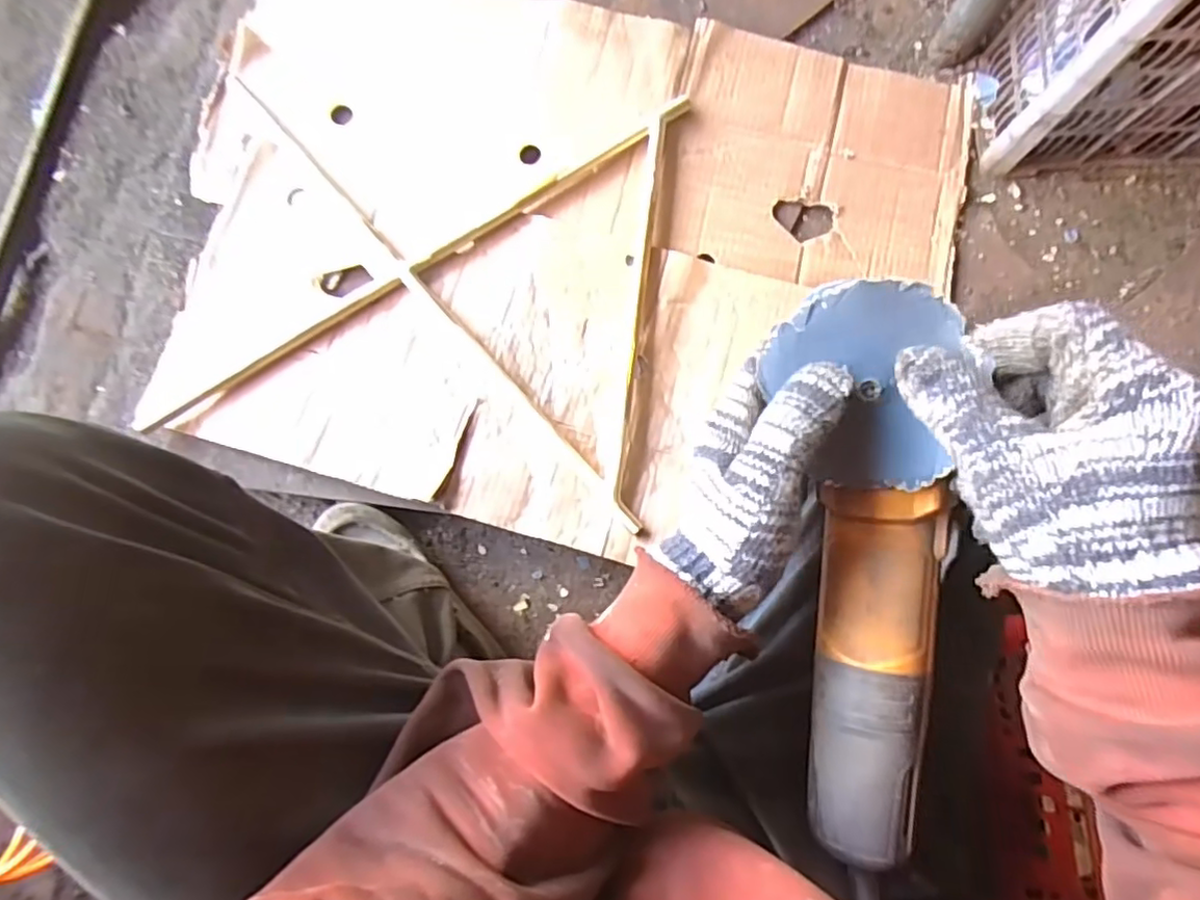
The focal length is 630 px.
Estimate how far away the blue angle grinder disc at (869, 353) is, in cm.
30.4
